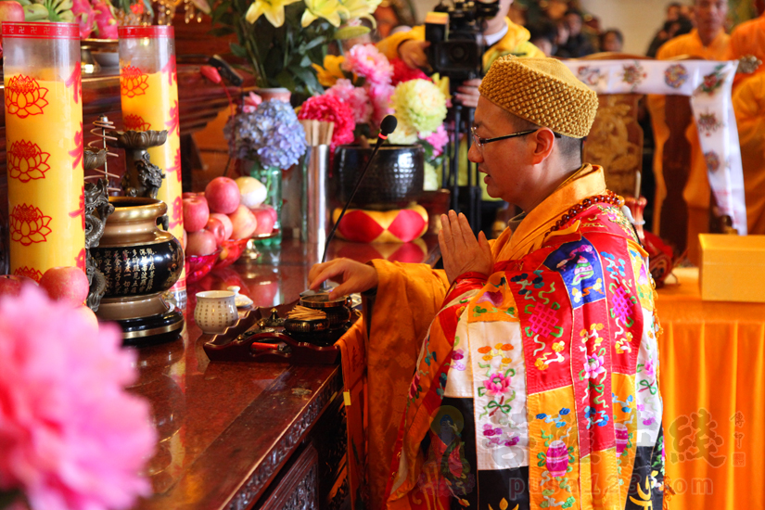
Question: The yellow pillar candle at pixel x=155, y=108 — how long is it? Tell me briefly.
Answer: I'd guess 0.62 meters.

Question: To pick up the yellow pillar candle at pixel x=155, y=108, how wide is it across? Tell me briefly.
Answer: 0.13 meters or so.

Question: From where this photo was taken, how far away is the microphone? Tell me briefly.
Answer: Maybe 2.75 meters.

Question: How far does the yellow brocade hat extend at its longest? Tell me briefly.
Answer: Approximately 0.24 meters.

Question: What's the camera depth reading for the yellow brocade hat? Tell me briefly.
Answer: The camera is 2.49 meters from the yellow brocade hat.

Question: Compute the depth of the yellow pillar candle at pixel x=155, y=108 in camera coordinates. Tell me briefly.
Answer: About 2.73 meters from the camera.

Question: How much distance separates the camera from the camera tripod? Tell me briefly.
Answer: I'd say 4.51 meters.

